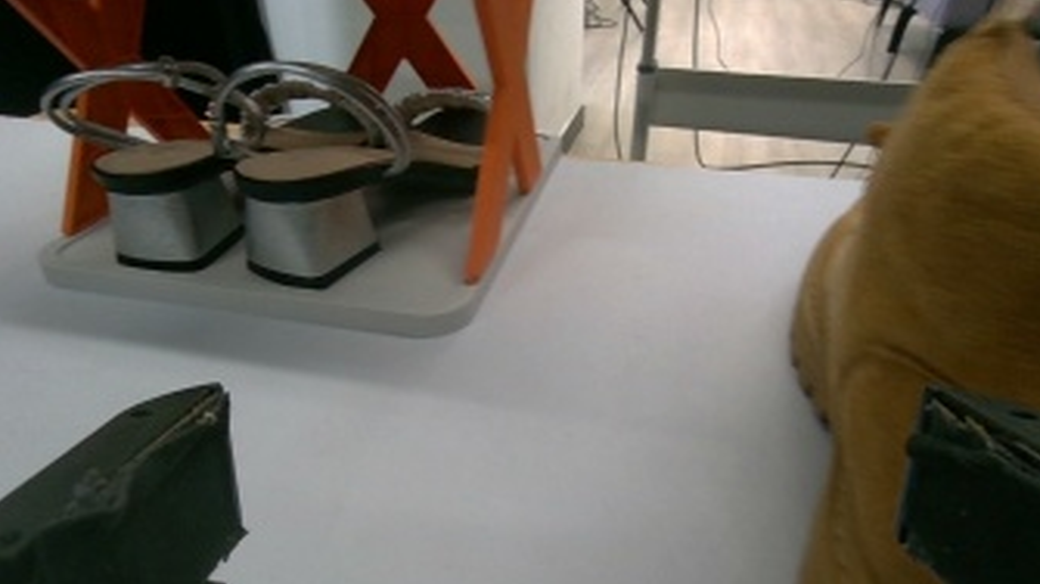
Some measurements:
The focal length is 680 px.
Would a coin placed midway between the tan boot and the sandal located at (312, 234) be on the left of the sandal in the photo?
No
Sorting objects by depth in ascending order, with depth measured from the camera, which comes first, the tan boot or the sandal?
The tan boot
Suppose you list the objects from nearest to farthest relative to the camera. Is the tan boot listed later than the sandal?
No
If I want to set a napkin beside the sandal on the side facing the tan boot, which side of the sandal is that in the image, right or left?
Right
